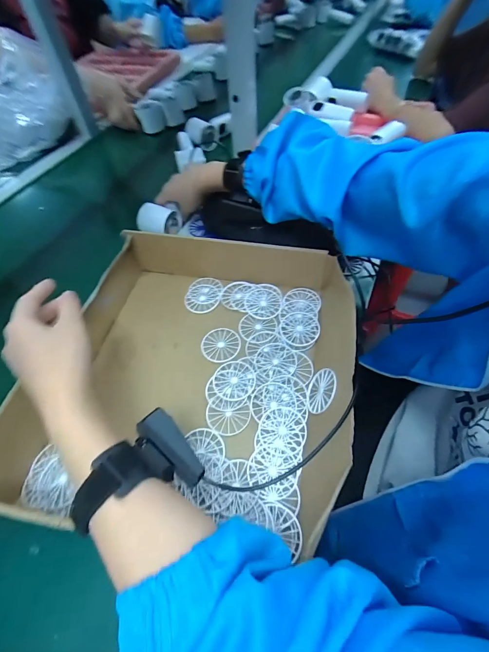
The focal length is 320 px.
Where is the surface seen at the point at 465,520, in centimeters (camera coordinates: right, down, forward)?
(16.7, 14.7, 24.4)

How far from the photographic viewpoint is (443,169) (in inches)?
11.48

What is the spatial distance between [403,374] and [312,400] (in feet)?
0.523

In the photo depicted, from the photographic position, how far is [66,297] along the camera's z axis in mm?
317

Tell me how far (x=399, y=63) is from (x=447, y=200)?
1127mm

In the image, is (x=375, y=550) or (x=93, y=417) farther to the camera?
(x=375, y=550)

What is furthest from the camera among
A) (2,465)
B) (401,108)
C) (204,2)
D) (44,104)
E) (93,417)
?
(204,2)

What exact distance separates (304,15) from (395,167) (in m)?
1.744

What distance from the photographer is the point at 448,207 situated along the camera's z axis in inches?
11.25

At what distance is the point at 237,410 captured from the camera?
37.2 centimetres

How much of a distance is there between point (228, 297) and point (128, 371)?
17.0 cm

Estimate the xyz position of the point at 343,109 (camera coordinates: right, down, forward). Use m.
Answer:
(0.219, -0.481, 0.717)

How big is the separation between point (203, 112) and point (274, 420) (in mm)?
972

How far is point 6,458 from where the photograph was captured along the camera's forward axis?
0.341 meters

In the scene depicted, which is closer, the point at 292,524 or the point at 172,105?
the point at 292,524

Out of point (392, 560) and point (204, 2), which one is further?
point (204, 2)

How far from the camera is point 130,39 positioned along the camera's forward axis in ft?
3.492

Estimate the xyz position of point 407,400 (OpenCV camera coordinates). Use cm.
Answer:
(23.7, 10.8, 46.7)

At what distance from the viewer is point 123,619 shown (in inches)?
7.42

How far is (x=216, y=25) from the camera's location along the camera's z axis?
138.4 centimetres

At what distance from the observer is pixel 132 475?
22.8cm

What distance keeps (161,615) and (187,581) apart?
19 millimetres

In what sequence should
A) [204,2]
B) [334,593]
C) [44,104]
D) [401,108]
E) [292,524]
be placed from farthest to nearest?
[204,2], [44,104], [401,108], [292,524], [334,593]
